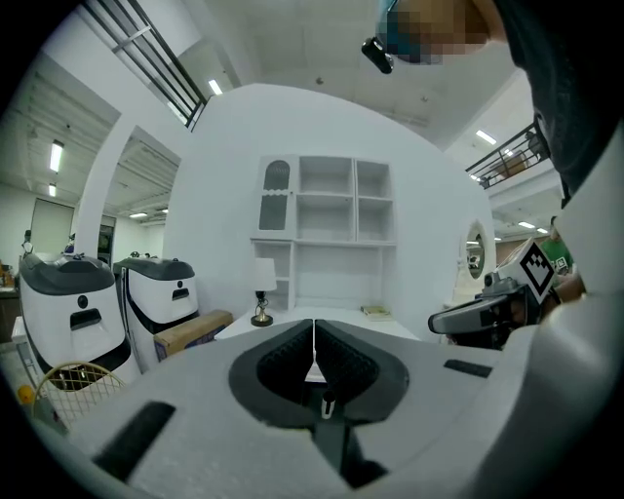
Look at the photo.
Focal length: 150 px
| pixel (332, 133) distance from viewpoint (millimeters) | 1242 |
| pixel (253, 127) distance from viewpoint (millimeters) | 1288 |
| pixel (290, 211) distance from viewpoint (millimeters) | 931 |
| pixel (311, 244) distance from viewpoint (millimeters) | 1029 |
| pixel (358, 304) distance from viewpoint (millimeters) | 1099 |
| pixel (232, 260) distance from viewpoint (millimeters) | 1150 |
